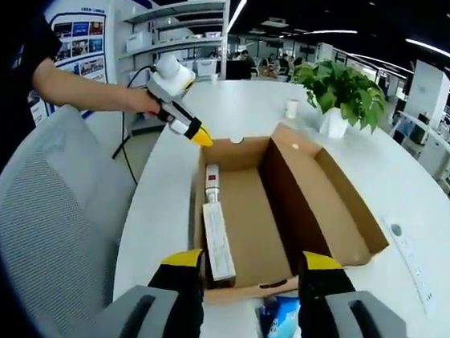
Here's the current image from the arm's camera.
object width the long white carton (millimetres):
28
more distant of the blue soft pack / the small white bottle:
small white bottle
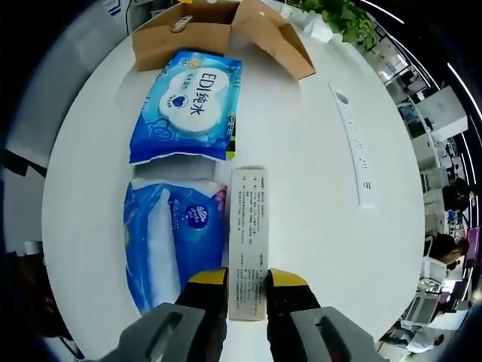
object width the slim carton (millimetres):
27
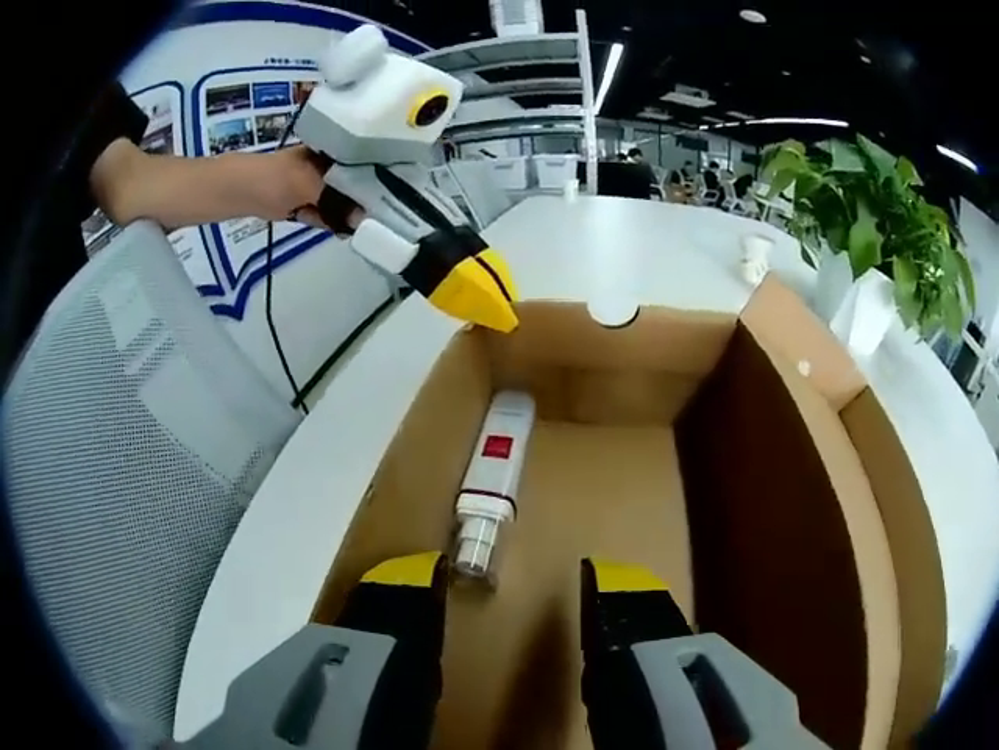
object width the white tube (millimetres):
28
